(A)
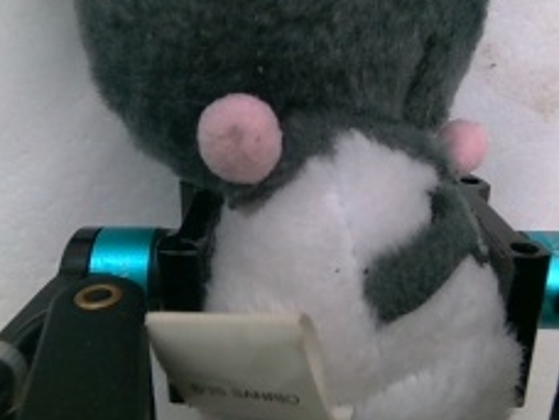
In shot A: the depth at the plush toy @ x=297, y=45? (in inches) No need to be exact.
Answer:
Approximately 2in.
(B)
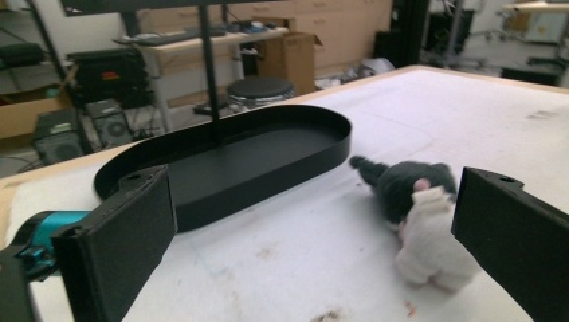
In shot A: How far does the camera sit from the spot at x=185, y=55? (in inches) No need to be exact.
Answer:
Approximately 2in.
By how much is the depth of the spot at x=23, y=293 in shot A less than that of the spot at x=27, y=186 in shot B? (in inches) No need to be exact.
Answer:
9in.
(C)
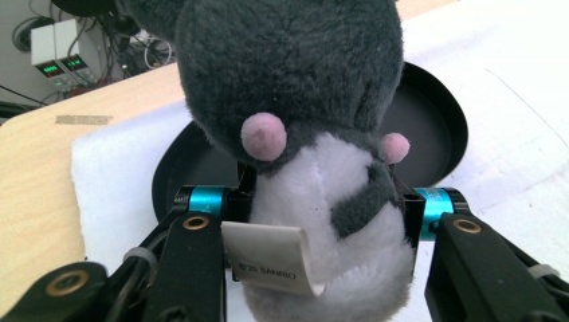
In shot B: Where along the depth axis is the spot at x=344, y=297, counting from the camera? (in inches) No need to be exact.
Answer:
Approximately 8in.
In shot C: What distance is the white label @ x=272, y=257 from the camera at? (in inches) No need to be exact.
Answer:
Approximately 3in.
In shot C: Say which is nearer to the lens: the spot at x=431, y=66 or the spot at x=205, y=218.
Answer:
The spot at x=205, y=218.
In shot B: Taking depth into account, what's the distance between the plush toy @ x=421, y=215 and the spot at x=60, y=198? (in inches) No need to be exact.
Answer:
Approximately 14in.
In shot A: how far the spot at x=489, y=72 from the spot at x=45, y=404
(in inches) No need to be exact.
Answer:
Approximately 4in.
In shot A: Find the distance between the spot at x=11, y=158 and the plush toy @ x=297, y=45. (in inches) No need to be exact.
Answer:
Approximately 3in.
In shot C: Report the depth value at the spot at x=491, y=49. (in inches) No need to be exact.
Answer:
Approximately 14in.
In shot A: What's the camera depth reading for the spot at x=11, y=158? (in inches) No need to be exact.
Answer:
Approximately 4in.
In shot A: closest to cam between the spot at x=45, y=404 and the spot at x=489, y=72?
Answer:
The spot at x=45, y=404.
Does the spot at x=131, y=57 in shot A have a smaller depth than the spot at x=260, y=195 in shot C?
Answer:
Yes.
